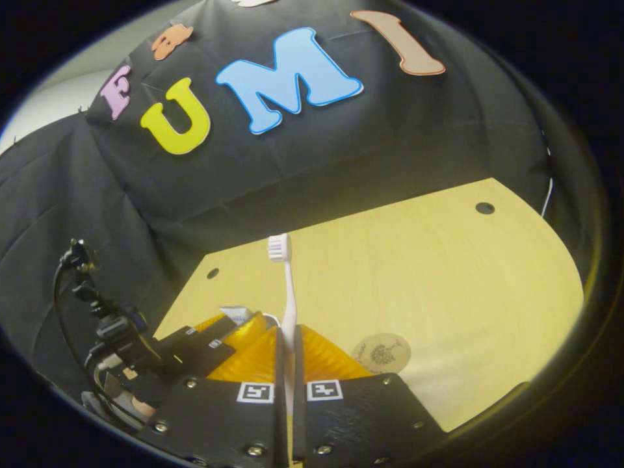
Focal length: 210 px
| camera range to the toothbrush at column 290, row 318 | 14.2 cm |
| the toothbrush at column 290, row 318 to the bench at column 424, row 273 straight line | 30.3 cm |
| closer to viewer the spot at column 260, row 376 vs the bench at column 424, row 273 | the spot at column 260, row 376 |
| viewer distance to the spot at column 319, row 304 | 37.3 cm |
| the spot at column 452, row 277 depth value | 30.9 cm |
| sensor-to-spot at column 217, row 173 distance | 66.7 cm |
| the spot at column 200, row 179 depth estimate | 69.0 cm |
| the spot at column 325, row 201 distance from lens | 64.9 cm |
